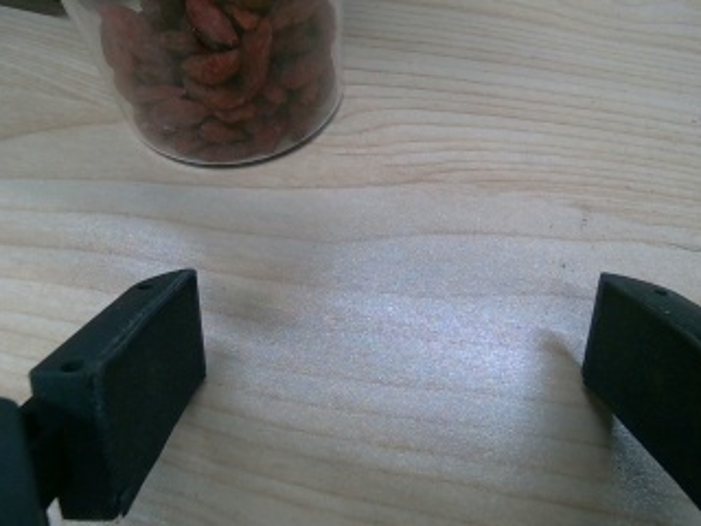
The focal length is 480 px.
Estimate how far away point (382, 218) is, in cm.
11.9
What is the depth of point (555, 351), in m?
0.103
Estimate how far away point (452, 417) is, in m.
0.097
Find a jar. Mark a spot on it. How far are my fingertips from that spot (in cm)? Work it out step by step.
Where the fingertips would meet: at (389, 299), depth ≈ 11.2 cm
Jar: at (217, 66), depth ≈ 10.2 cm
Ahead = object depth - fingertip depth = 10.2 - 11.2 = -1.0 cm
Right of the fingertips ≈ -3.8 cm
Down from the fingertips ≈ -5.1 cm
Distance = sqrt(ahead^2 + right^2 + down^2) = sqrt((-1.0)^2 + (-3.8)^2 + (-5.1)^2) = 6.4 cm
